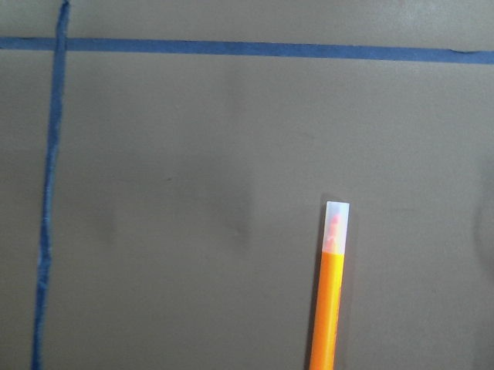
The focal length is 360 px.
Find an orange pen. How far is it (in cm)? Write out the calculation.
Pixel: (336, 211)
Edge pixels: (318, 285), (340, 287)
Span in the image = √((340 − 318)² + (287 − 285)²) = 22 px
Real span ≈ 1.5 cm
Depth = focal length × real span / span in the image = 360 × 1.5 / 22 = 24.5 cm
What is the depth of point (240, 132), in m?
0.266
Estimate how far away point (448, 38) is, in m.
0.265
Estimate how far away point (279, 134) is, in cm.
26.6
